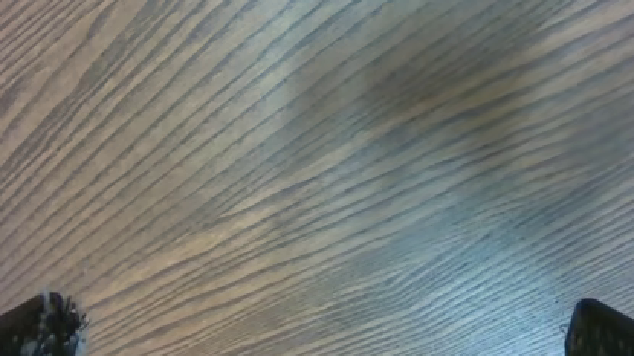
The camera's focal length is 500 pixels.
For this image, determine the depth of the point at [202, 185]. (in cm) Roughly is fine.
It's 27 cm away.
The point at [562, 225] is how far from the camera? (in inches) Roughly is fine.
That's 9 in.
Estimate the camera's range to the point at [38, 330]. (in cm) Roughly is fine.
Somewhere near 9 cm.
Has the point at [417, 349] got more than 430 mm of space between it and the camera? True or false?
false
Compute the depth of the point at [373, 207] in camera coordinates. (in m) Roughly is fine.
I'd say 0.25 m.
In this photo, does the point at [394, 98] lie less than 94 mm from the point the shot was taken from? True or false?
false
